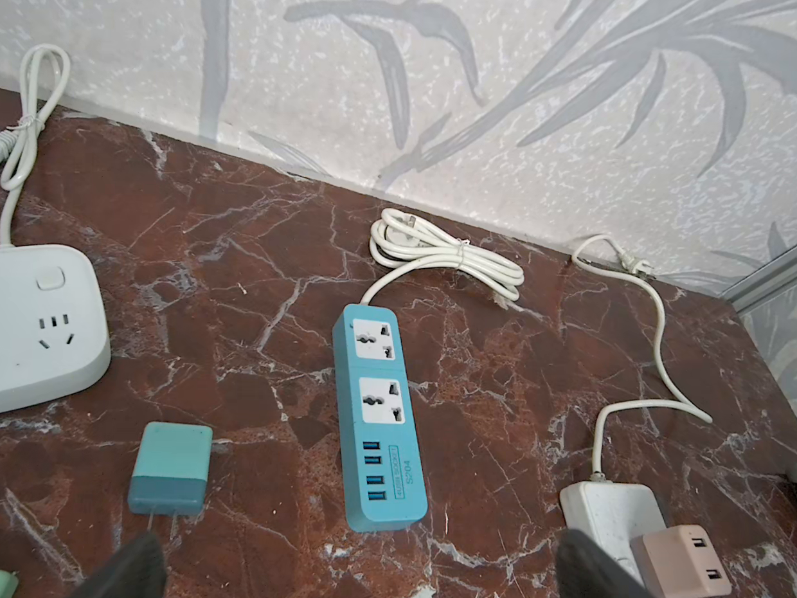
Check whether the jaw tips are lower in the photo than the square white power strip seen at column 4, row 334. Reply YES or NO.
YES.
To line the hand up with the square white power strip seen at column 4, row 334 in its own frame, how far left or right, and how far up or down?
Left 21.2 centimeters; down 4.1 centimeters.
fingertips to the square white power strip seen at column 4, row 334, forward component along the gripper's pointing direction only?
16.9 centimeters.
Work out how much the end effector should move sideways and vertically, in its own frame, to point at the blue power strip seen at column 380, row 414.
Right 1.8 centimeters; down 11.9 centimeters.
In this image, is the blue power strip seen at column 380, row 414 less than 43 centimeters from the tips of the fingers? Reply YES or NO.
YES.
